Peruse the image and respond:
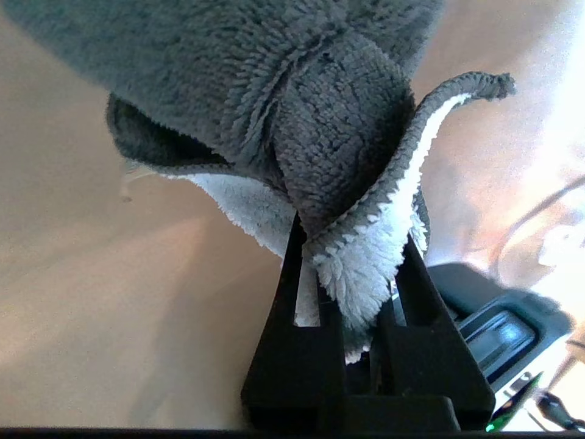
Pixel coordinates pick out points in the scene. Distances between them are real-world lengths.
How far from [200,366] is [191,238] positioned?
0.22 m

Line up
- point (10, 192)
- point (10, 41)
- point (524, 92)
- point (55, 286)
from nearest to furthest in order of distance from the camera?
point (10, 41)
point (10, 192)
point (55, 286)
point (524, 92)

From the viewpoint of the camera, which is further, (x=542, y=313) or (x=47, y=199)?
(x=542, y=313)

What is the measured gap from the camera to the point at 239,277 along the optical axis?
464 millimetres

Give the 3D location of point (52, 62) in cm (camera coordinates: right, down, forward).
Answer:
(-14.7, -9.6, 25.1)

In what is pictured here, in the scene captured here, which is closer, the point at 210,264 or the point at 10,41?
the point at 10,41

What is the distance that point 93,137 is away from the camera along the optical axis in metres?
0.29

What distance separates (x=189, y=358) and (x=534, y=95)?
2.047 feet

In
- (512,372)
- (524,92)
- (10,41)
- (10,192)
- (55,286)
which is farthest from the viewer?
(524,92)

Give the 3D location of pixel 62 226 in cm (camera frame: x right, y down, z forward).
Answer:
(-17.8, 0.6, 31.5)

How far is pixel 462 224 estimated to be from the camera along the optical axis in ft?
2.35

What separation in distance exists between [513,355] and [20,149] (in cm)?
49.8

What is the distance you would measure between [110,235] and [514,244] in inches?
35.45

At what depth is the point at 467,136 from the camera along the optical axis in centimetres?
56.1

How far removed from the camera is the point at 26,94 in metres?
0.25

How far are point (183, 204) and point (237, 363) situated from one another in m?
0.30

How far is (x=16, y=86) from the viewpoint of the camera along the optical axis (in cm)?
24.9

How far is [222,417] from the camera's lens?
62.9cm

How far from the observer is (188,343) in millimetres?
480

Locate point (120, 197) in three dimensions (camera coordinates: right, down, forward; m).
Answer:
(-0.139, -0.018, 0.327)

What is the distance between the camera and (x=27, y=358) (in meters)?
0.36

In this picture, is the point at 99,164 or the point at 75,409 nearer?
the point at 99,164

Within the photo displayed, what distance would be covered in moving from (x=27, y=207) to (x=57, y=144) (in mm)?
54
